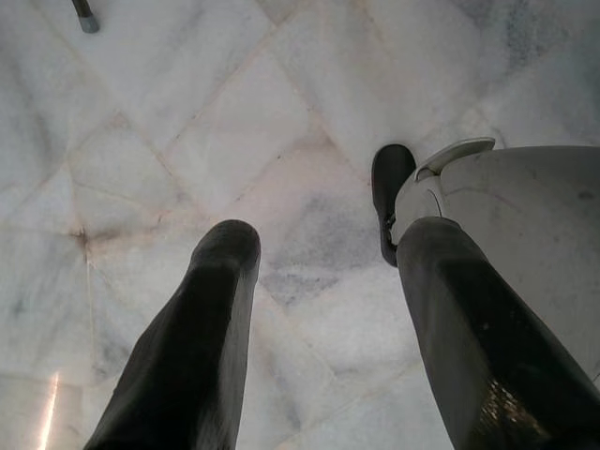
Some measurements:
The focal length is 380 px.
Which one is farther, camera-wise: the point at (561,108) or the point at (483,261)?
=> Measured from the camera, the farther of the point at (561,108) and the point at (483,261) is the point at (561,108).
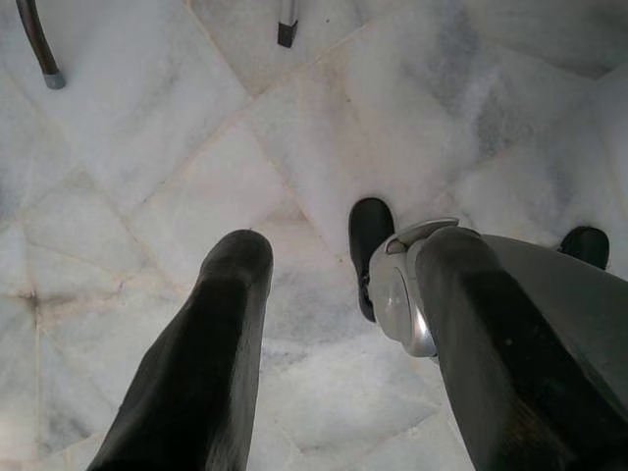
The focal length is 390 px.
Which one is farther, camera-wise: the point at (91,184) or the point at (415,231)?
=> Measured from the camera, the farther of the point at (91,184) and the point at (415,231) is the point at (91,184).
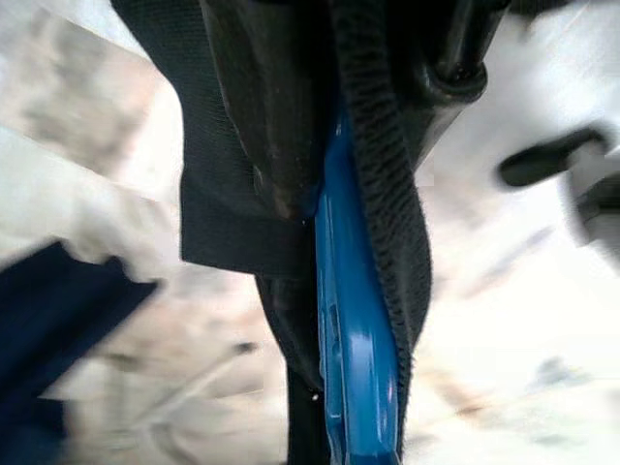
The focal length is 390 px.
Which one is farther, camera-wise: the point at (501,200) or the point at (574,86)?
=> Measured from the camera, the farther of the point at (501,200) and the point at (574,86) is the point at (501,200).
